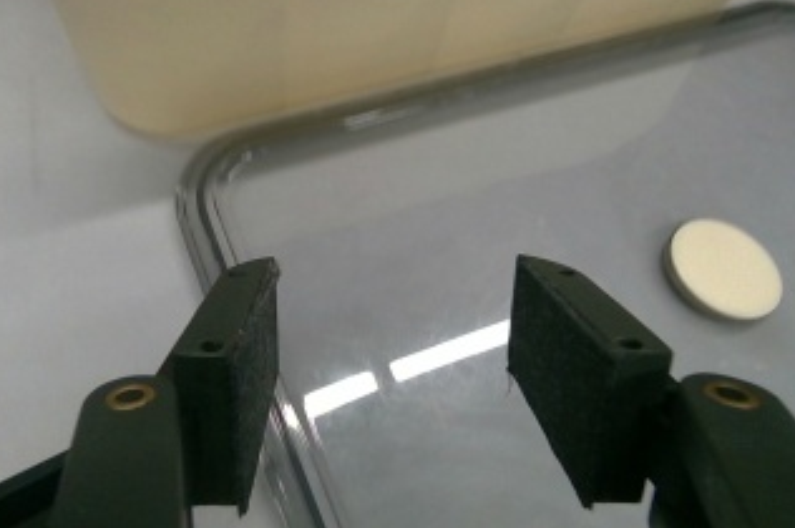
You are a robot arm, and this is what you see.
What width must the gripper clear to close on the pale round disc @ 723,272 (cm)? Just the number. 3.6
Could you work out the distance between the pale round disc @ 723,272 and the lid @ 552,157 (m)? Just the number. 0.065
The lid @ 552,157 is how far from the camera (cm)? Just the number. 19.4
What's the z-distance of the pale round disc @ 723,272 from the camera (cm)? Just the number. 17.0
